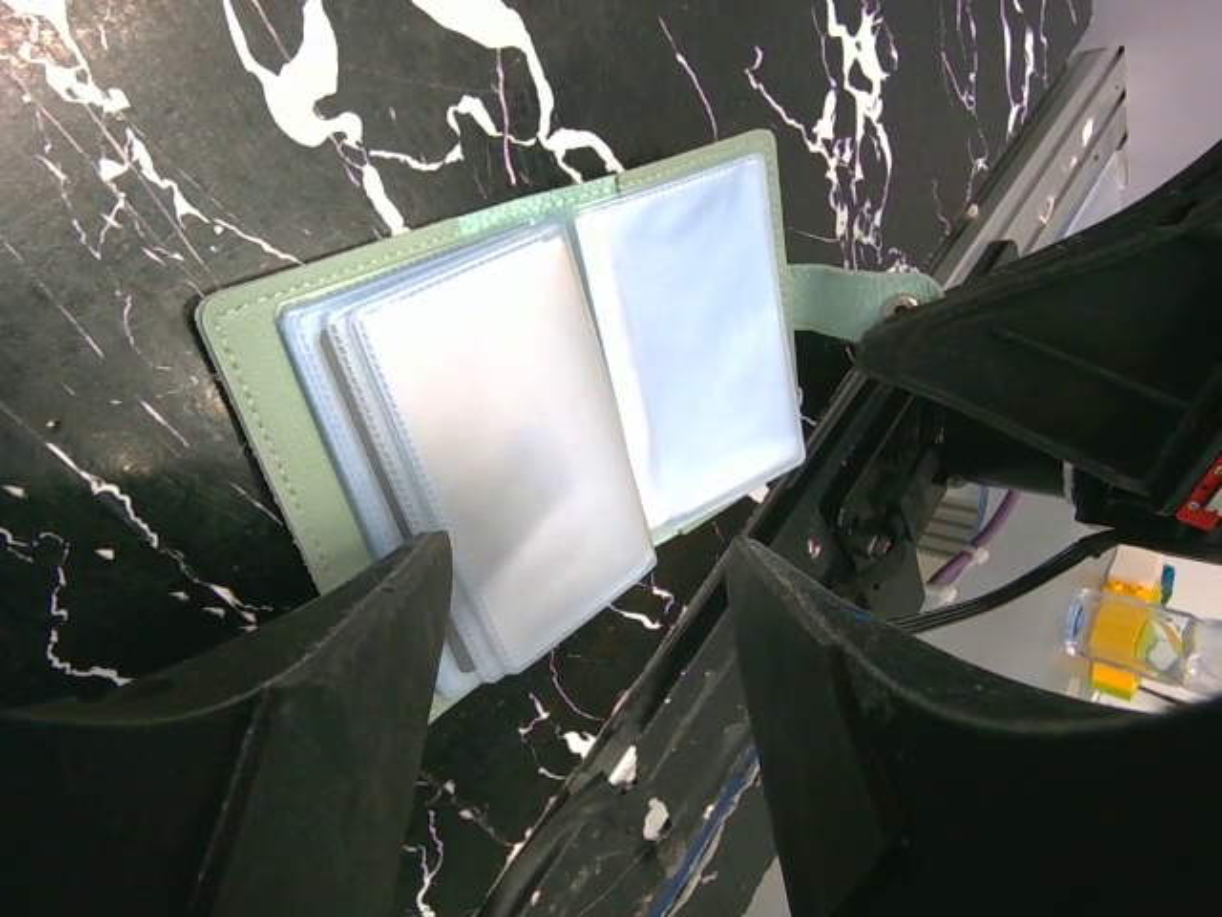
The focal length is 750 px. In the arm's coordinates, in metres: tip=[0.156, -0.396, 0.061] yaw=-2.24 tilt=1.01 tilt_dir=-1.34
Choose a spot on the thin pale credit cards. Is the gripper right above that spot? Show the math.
Thin pale credit cards: pixel (503, 449)
Going straight down, the gripper lands at: (497, 530)
Gap right in the picture: about 0.002 m
Gap up in the picture: about 0.019 m
Picture right, in the arm's axes = (cos(yaw), sin(yaw)) = (cos(-2.24), sin(-2.24)) = (-0.620, -0.784)
Picture up, in the arm's axes = (-sin(yaw), cos(yaw)) = (0.784, -0.620)
Move = gap right * picture right + gap up * picture up = 0.002 * (-0.620, -0.784) + 0.019 * (0.784, -0.620) = (0.014, -0.013) m
Goal = tip + move = (0.156, -0.396) + (0.014, -0.013) = (0.170, -0.409) m
Length of the move = sqrt(0.014^2 + (-0.013)^2) = 0.019 m
Lined up (within 0.02 m)? 0.019 < 0.02, so yes
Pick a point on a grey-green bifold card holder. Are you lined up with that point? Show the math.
Grey-green bifold card holder: pixel (556, 363)
Going straight down, the gripper lands at: (497, 530)
Gap right in the picture: about 0.017 m
Gap up in the picture: about 0.038 m
Picture right, in the arm's axes = (cos(yaw), sin(yaw)) = (cos(-2.24), sin(-2.24)) = (-0.620, -0.784)
Picture up, in the arm's axes = (-sin(yaw), cos(yaw)) = (0.784, -0.620)
Move = gap right * picture right + gap up * picture up = 0.017 * (-0.620, -0.784) + 0.038 * (0.784, -0.620) = (0.019, -0.037) m
Goal = tip + move = (0.156, -0.396) + (0.019, -0.037) = (0.175, -0.433) m
Length of the move = sqrt(0.019^2 + (-0.037)^2) = 0.042 m
Lined up (within 0.02 m)? 0.042 >= 0.02, so no
